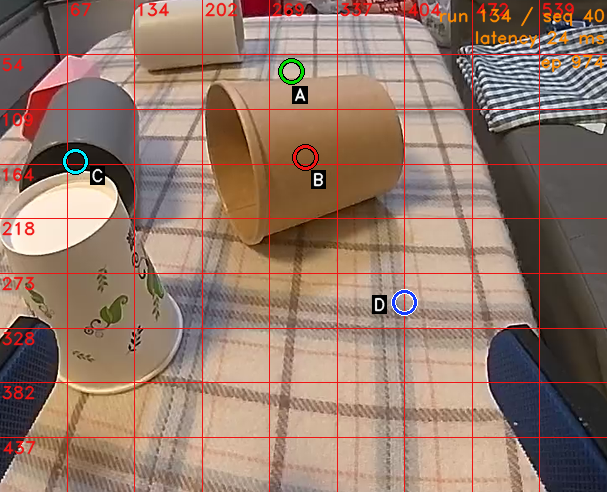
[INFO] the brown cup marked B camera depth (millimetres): 246
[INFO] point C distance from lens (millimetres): 290
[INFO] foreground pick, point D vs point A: point D
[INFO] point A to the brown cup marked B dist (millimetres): 241
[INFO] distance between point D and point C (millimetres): 207
